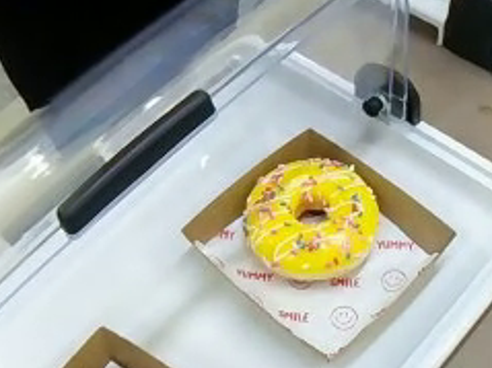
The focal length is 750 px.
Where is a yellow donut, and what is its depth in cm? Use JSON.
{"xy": [324, 247], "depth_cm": 49.1}
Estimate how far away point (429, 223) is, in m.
0.513
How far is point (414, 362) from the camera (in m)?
0.461
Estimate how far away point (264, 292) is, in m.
0.504
